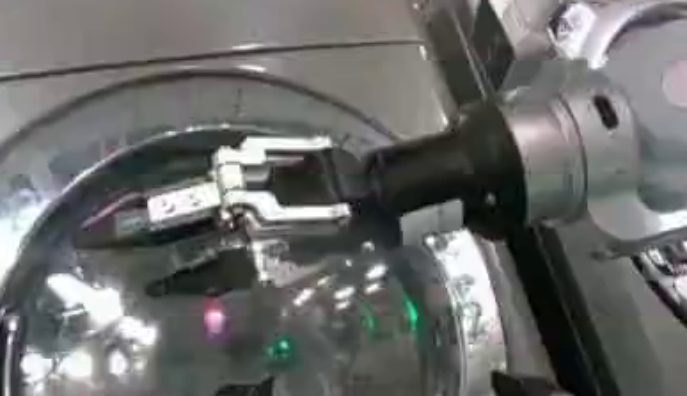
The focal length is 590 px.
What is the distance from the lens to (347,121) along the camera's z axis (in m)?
0.65

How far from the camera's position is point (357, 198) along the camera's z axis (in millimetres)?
263

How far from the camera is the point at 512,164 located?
0.854 ft

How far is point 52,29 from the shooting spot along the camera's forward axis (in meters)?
0.58

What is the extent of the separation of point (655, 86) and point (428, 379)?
39.3cm

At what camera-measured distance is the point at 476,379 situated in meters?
0.57

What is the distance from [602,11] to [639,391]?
22.20 inches

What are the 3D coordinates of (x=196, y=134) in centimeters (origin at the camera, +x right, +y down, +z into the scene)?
(-14.0, -6.0, 56.8)

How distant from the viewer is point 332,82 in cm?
68.0

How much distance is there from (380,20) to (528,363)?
0.45m

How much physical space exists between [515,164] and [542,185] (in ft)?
0.05

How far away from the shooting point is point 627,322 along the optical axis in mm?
717

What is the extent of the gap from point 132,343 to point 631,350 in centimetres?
58.1

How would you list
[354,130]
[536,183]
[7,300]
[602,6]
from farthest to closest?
[602,6] → [354,130] → [7,300] → [536,183]

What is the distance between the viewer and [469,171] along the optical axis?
266 mm

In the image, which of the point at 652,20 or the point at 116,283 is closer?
the point at 116,283

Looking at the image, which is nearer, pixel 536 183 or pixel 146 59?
pixel 536 183

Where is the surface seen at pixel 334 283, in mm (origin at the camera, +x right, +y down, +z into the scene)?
(-9, 86, 582)

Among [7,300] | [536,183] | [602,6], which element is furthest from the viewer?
[602,6]

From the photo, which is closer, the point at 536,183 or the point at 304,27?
the point at 536,183

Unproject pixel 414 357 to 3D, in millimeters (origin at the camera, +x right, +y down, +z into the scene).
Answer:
(72, 162, 583)

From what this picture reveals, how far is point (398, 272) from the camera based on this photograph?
593mm

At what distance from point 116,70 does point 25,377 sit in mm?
298
